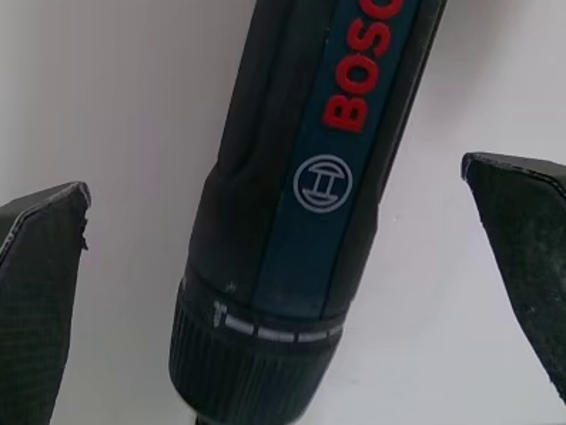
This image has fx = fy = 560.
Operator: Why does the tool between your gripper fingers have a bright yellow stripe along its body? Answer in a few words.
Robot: The stripe is blue, not yellow.
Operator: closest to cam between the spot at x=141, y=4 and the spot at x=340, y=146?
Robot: spot at x=340, y=146
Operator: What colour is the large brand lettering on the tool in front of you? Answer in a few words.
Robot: Red
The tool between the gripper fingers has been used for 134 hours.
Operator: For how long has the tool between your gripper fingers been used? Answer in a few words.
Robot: 134 hours
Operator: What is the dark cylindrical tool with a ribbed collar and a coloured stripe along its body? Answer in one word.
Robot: Screwdriver
